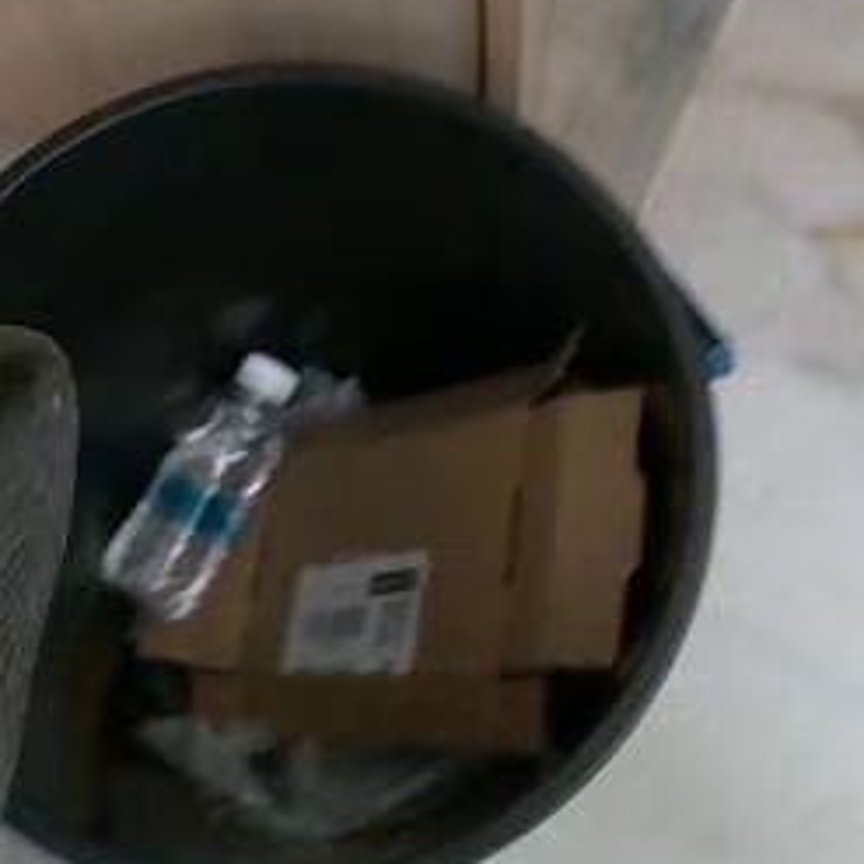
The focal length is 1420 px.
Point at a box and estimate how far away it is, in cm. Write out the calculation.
Pixel: (438, 554)
Edge pixels: (383, 739), (403, 404)
Apparent span = √((403 − 383)² + (739 − 404)²) = 336 px
Actual span ≈ 14.6 cm
Depth = focal length × actual span / apparent span = 1420 × 14.6 / 336 = 61.7 cm
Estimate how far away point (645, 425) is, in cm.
50.1
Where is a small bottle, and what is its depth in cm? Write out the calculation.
Pixel: (173, 543)
Edge pixels: (137, 598), (286, 369)
Apparent span = √((286 − 137)² + (598 − 369)²) = 273 px
Actual span ≈ 13.1 cm
Depth = focal length × actual span / apparent span = 1420 × 13.1 / 273 = 68.1 cm
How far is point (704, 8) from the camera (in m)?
0.823
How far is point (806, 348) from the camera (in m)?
0.738
